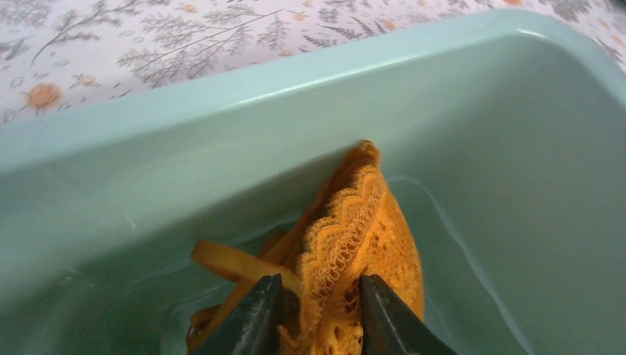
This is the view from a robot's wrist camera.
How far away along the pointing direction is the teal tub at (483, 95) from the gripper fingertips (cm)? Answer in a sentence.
Measured along the approach axis, the fingertips are short of the teal tub at (483, 95) by 6.2 centimetres.
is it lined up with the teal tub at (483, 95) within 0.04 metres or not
no
